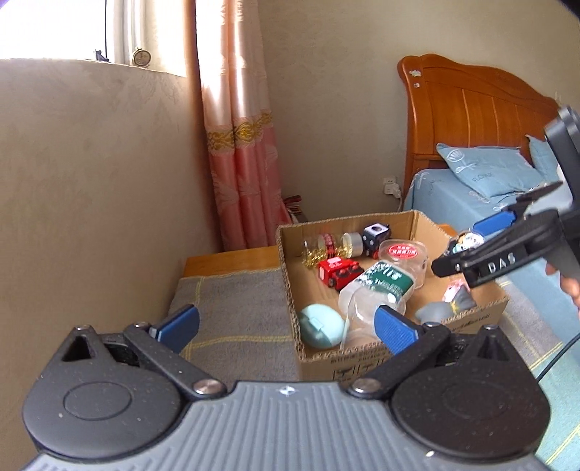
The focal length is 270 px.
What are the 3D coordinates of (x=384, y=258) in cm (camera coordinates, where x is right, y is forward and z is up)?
(13.2, 35.0, -2.0)

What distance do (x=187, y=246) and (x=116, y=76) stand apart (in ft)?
1.162

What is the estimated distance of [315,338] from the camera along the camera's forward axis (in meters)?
0.268

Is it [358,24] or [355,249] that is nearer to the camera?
[355,249]

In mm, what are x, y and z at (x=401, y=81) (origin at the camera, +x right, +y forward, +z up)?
(601, 1139, 852)

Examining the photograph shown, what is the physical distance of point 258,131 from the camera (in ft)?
2.344

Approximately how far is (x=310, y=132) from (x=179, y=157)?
0.920m

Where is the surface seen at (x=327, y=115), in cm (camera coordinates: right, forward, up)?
(20.5, 123.7, 64.1)

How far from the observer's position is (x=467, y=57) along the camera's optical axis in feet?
3.362

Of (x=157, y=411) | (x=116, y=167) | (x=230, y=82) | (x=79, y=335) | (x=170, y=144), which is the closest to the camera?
(x=157, y=411)

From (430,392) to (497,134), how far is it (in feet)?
5.682

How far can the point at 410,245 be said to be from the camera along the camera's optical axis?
0.369 meters

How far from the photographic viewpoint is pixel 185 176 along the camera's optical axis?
54.5 cm

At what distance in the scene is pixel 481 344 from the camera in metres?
0.071

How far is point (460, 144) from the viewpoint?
1141 millimetres

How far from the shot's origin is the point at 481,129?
1.112 meters

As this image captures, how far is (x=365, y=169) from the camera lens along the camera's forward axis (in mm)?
1392

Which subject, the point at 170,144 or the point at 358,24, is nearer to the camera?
the point at 170,144

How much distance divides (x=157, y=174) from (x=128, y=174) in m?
0.105

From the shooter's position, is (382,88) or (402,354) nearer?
(402,354)

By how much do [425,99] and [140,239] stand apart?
1352mm

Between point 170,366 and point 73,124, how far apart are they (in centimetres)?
25.0

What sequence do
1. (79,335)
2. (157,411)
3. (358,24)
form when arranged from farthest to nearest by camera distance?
(358,24), (79,335), (157,411)
